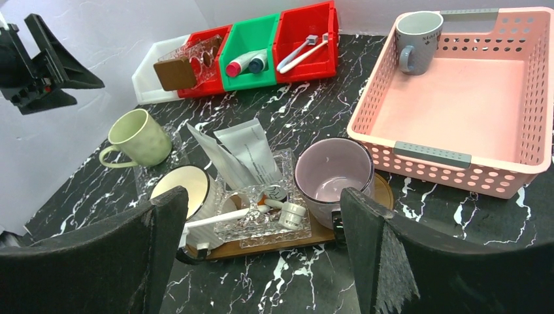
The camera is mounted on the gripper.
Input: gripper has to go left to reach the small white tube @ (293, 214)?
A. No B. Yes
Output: A
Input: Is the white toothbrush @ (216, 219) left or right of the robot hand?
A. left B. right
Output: A
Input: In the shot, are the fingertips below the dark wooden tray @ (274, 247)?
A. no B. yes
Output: A
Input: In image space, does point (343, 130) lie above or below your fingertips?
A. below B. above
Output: B
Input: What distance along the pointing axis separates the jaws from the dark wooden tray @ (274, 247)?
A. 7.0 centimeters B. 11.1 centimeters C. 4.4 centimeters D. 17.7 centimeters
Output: A
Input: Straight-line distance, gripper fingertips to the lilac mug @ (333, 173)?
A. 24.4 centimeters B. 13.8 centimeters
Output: A
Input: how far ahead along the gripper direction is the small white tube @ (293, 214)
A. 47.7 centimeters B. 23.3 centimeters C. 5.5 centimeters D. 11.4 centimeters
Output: C
